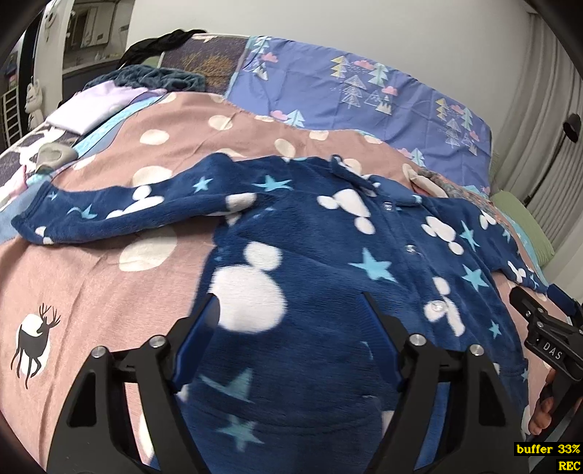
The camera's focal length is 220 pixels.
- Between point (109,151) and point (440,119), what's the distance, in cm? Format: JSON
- {"result_cm": 135.6}
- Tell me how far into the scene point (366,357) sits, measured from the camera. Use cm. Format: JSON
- {"result_cm": 15.1}
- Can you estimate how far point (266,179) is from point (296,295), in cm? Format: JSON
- {"result_cm": 18.2}
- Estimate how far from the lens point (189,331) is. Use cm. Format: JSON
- {"result_cm": 8.1}
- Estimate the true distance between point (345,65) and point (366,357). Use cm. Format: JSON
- {"result_cm": 113.6}
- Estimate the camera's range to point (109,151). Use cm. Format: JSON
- {"result_cm": 32.8}
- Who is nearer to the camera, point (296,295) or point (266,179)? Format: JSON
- {"result": "point (296,295)"}
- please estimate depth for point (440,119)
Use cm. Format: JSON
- {"result_cm": 86.2}
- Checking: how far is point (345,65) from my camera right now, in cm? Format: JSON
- {"result_cm": 80.7}
